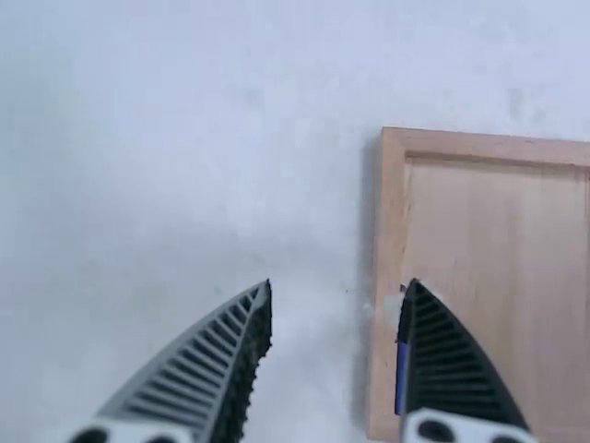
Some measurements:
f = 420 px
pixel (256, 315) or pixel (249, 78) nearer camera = pixel (256, 315)
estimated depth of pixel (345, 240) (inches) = 6
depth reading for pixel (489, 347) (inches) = 6
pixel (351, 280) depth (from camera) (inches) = 6
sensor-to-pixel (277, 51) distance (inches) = 7
